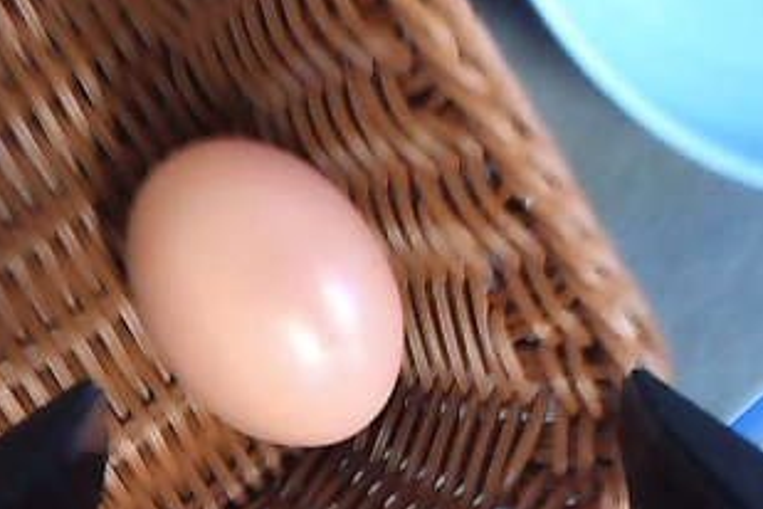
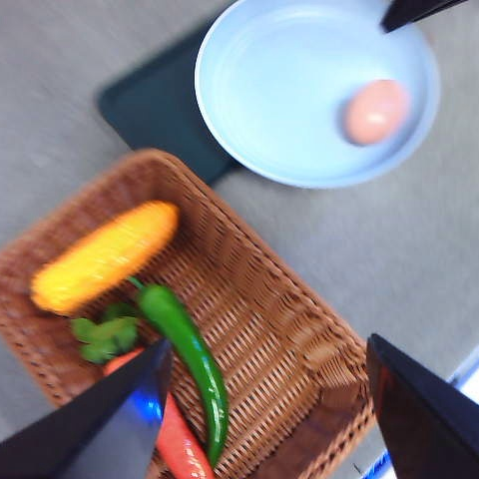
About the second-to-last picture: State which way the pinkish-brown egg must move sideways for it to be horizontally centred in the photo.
right
